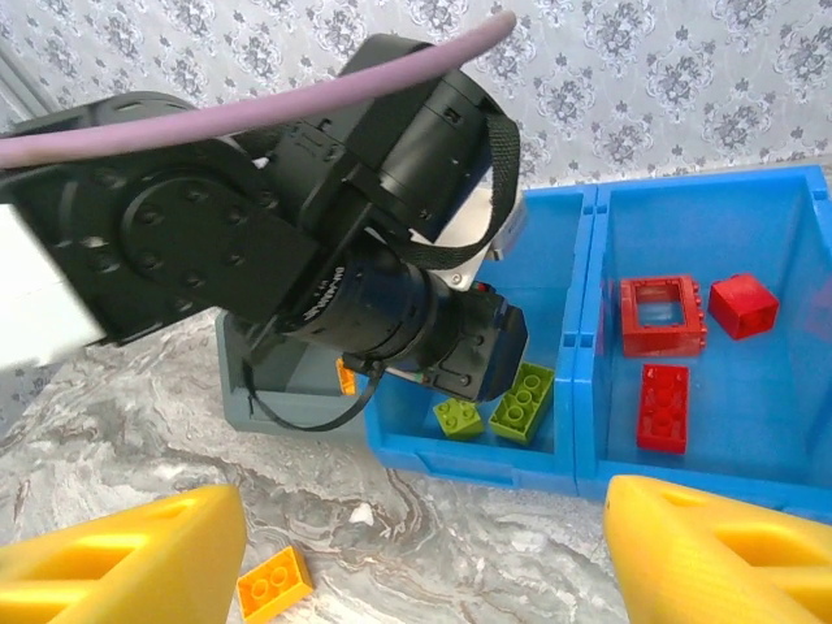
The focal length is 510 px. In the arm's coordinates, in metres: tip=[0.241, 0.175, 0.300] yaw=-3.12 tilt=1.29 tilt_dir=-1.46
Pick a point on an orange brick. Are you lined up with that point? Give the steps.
Orange brick: at (273, 583)
Going straight down, the gripper lands: below the image
Error right in the image ≈ -0.201 m
Error up in the image ≈ 0.094 m
Image right, in the arm's axes = (cos(yaw), sin(yaw)) = (cos(-3.12), sin(-3.12)) = (-1.000, -0.022)
Image up, in the arm's axes = (-sin(yaw), cos(yaw)) = (0.022, -1.000)
Move = error right × image right + error up × image up = -0.201 × (-1.000, -0.022) + 0.094 × (0.022, -1.000) = (0.203, -0.090) m
Target = tip + move = (0.241, 0.175) + (0.203, -0.090) = (0.444, 0.085) m
Length of the move = √(0.203² + (-0.090)²) = 0.222 m
Lined up (within 0.02 m)? 0.222 ≥ 0.02, so no
